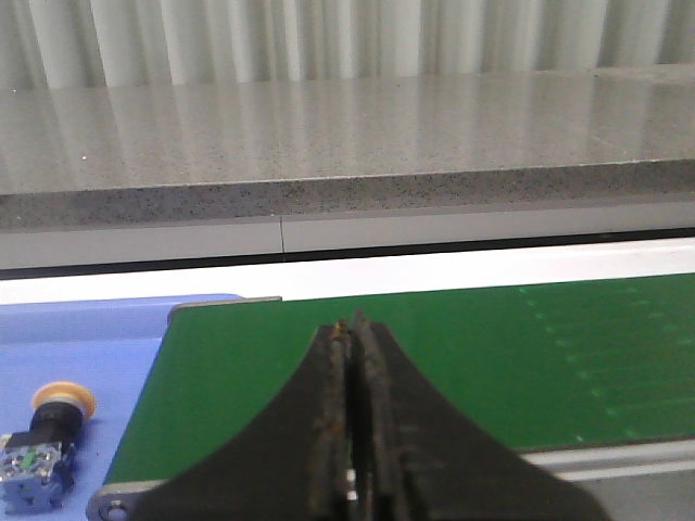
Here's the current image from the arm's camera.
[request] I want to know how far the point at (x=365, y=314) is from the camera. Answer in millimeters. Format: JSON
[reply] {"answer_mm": 357}
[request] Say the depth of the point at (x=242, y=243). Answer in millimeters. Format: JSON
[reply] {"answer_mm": 580}
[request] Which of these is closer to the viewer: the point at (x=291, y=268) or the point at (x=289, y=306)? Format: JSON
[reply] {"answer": "point at (x=289, y=306)"}
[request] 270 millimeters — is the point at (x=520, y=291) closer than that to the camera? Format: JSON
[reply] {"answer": false}
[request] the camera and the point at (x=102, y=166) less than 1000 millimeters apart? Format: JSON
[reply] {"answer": true}
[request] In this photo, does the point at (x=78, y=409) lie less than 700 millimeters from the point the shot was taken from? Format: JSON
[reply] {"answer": true}
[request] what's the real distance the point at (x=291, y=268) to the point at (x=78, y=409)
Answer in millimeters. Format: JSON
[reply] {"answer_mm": 253}
